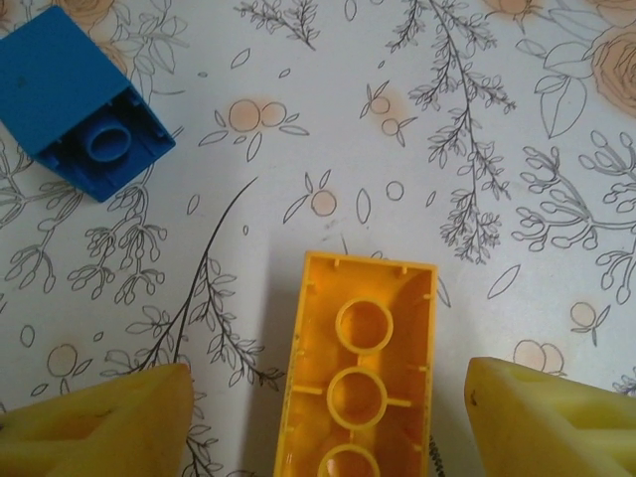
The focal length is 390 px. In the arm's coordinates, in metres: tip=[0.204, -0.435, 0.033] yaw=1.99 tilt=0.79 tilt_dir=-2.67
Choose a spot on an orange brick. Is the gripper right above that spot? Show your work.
Orange brick: pixel (358, 389)
Going straight down, the gripper lands at: (328, 380)
Error right in the image: about 0.008 m
Error up in the image: about -0.002 m
Image right, in the arm's axes = (cos(yaw), sin(yaw)) = (cos(1.99), sin(1.99)) = (-0.407, 0.913)
Image up, in the arm's axes = (-sin(yaw), cos(yaw)) = (-0.913, -0.407)
Move = error right * image right + error up * image up = 0.008 * (-0.407, 0.913) + (-0.002) * (-0.913, -0.407) = (-0.001, 0.008) m
Goal = tip + move = (0.204, -0.435) + (-0.001, 0.008) = (0.203, -0.427) m
Length of the move = sqrt((-0.001)^2 + 0.008^2) = 0.008 m
Lined up (within 0.02 m)? 0.008 < 0.02, so yes
